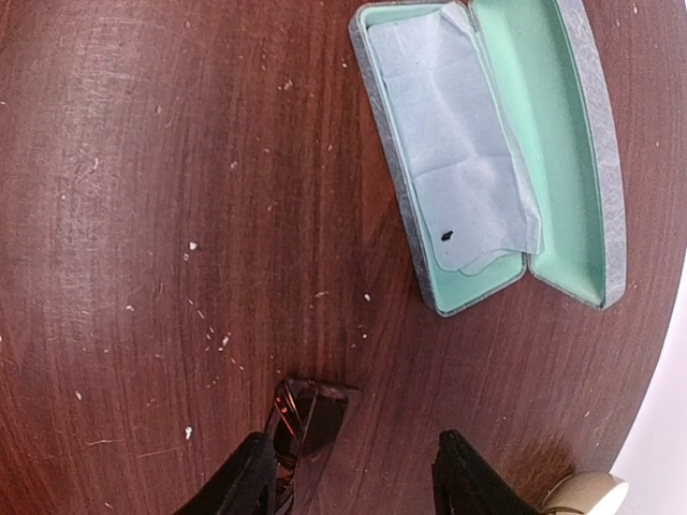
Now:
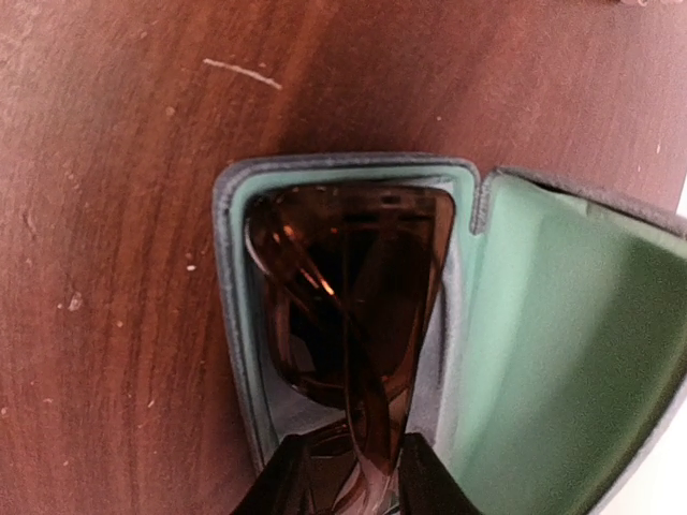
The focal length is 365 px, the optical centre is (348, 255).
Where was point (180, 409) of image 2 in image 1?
[347, 151]
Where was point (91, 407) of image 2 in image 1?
[293, 152]
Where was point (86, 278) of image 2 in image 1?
[294, 72]
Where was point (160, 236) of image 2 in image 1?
[328, 51]
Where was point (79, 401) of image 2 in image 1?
[286, 148]
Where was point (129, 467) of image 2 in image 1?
[314, 208]
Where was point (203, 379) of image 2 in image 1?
[359, 129]
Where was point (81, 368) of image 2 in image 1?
[289, 124]
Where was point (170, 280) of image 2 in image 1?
[335, 71]
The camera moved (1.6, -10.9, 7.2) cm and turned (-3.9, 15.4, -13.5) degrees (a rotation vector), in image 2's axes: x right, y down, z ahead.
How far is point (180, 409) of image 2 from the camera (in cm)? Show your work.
Match in image 1: (347, 151)
Lens distortion: too large to triangulate
Depth: about 9.0 cm
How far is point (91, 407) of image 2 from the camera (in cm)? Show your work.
Match in image 1: (293, 152)
Lens distortion: too large to triangulate
Depth: about 7.5 cm
